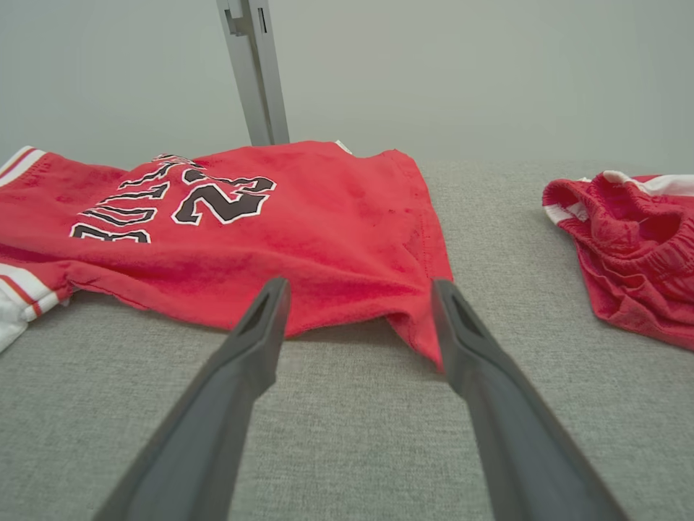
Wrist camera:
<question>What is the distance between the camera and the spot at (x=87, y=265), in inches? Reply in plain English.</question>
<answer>Measured from the camera, the spot at (x=87, y=265) is 8.5 inches away.</answer>
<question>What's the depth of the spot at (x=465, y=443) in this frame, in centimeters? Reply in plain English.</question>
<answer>The spot at (x=465, y=443) is at a depth of 15.4 centimeters.</answer>
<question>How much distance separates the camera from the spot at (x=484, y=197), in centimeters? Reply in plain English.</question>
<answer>The spot at (x=484, y=197) sits 31.3 centimeters from the camera.</answer>
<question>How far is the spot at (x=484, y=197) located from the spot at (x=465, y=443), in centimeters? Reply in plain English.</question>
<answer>A string stretched from the spot at (x=484, y=197) to the spot at (x=465, y=443) would measure 22.0 centimeters.</answer>
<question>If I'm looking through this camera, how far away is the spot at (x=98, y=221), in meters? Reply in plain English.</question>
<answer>Looking through the camera, the spot at (x=98, y=221) is about 0.276 meters away.</answer>
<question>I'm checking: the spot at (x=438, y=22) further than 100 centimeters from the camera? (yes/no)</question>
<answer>No</answer>
